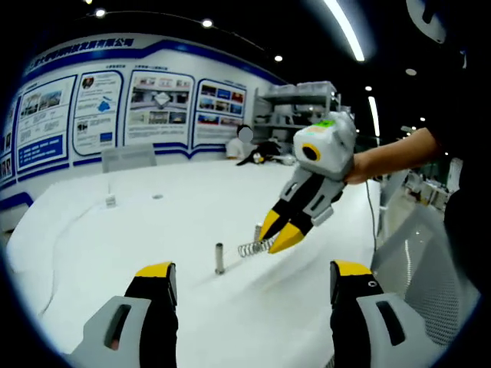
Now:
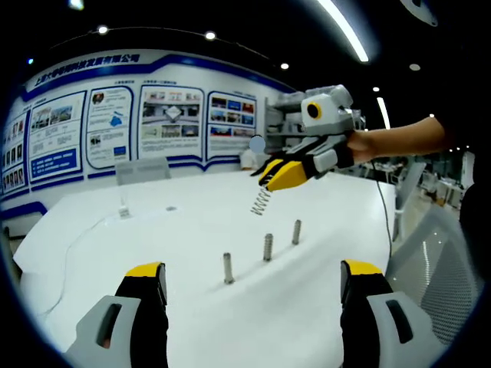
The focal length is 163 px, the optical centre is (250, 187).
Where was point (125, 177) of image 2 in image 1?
[111, 164]
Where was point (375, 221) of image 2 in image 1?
[361, 217]
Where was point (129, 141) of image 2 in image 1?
[116, 127]
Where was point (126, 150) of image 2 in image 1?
[113, 136]
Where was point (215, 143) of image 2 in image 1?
[201, 131]
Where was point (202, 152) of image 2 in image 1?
[189, 139]
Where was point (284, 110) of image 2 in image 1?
[273, 101]
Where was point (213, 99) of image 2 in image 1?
[203, 86]
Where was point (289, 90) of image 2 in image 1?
[280, 83]
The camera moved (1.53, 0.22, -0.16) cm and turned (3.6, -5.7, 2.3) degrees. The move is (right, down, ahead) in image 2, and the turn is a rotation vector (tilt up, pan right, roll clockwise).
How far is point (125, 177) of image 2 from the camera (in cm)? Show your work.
Same point in image 1: (111, 164)
Lens distortion: too large to triangulate
Depth by eye ≈ 85.0 cm
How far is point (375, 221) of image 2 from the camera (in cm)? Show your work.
Same point in image 1: (361, 217)
Lens distortion: too large to triangulate
Depth by eye ≈ 43.8 cm
